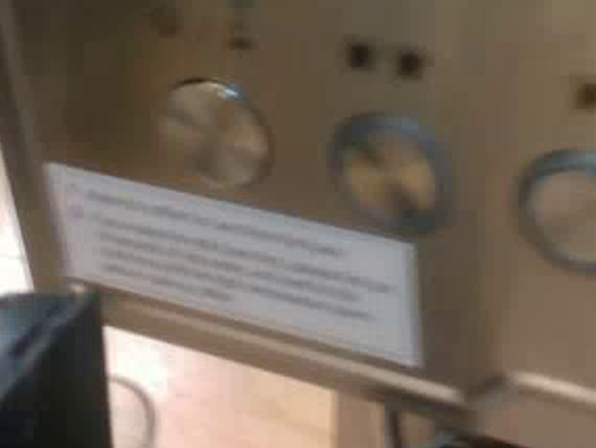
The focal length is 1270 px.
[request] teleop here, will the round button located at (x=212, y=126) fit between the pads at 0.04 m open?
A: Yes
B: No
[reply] A
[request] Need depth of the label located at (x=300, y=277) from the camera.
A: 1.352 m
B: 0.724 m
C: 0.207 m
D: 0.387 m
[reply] C
